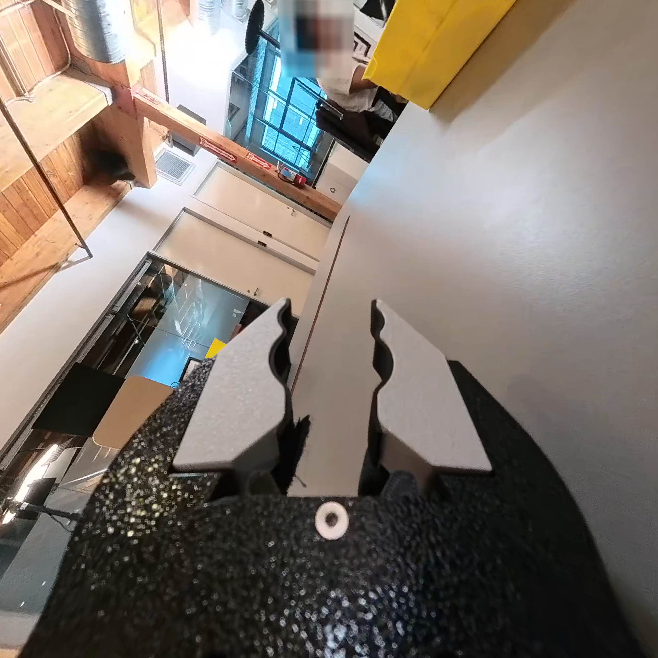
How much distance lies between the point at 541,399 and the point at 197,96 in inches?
227.60

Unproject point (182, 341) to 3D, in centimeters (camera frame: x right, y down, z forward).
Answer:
(-195.9, 16.2, 368.2)

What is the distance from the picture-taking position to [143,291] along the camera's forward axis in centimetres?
371.4

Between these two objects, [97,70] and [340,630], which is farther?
[97,70]

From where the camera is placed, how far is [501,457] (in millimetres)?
64

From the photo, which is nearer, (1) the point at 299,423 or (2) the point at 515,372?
(2) the point at 515,372

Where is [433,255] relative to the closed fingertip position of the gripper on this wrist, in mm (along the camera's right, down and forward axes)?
(83, -44, 68)

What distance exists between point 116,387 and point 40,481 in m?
0.431

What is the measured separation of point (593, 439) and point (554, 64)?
0.236 metres

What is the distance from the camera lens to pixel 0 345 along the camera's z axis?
2883 mm

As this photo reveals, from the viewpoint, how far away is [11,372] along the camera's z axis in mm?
2852

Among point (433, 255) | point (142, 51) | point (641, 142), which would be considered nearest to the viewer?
point (641, 142)

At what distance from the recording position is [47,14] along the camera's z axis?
2.445 meters

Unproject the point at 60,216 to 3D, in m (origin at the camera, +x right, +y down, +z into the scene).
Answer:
(-3.312, -1.386, 3.409)

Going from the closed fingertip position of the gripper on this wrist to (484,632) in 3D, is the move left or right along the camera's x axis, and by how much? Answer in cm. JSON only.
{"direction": "right", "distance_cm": 2.1}

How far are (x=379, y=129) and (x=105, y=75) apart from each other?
3122 millimetres

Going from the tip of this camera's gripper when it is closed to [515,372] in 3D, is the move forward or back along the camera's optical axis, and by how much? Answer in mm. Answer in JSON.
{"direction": "back", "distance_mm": 35}

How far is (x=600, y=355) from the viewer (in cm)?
9.3

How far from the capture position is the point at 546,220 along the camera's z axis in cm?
13.4

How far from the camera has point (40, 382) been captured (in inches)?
115.08

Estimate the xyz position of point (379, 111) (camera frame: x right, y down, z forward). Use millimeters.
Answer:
(324, -1397, 1770)

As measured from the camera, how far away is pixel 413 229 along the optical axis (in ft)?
0.899

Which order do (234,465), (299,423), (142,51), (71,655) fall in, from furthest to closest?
(142,51)
(299,423)
(234,465)
(71,655)

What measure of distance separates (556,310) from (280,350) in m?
0.112

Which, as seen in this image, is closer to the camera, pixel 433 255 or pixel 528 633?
pixel 528 633

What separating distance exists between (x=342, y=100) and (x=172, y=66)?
3826 mm

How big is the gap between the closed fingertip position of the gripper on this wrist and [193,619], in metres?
0.128
